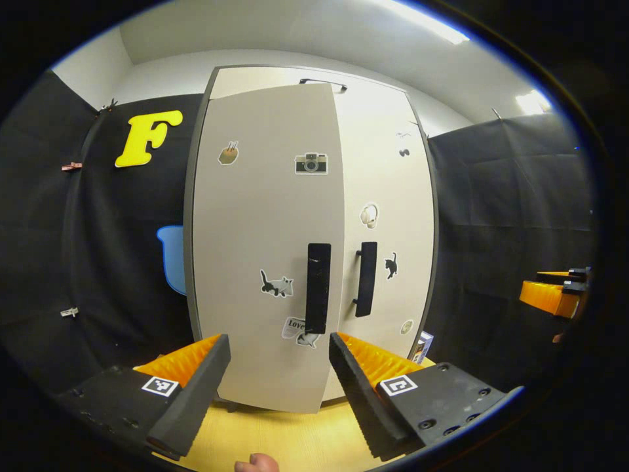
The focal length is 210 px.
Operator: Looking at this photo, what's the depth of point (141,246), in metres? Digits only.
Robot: 0.596
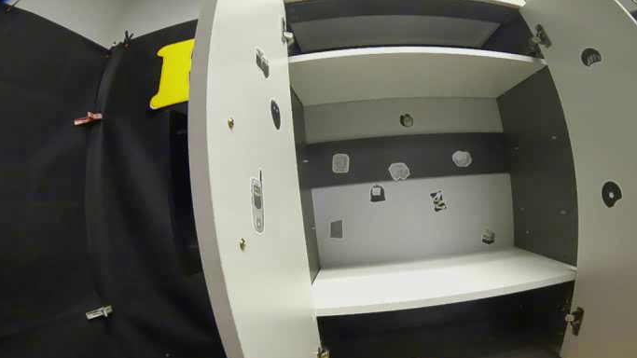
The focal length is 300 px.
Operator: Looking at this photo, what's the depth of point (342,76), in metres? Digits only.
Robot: 0.536
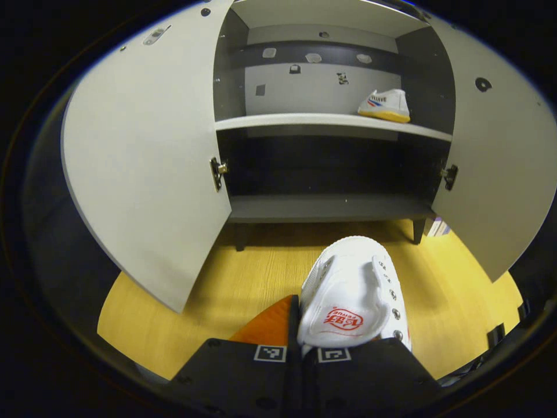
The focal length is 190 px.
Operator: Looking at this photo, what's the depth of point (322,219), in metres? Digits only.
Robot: 0.340
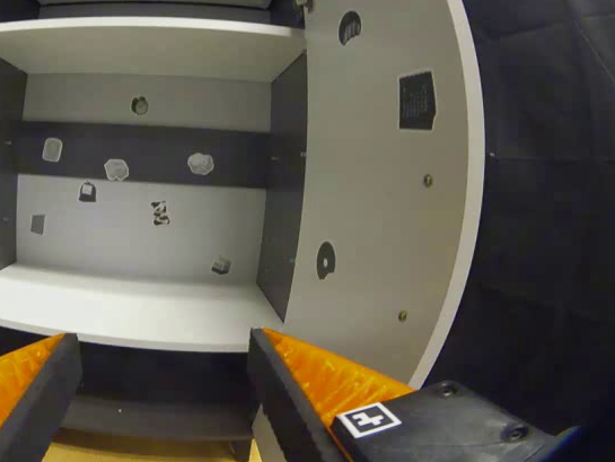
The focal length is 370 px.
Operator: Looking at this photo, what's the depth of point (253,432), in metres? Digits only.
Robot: 0.502
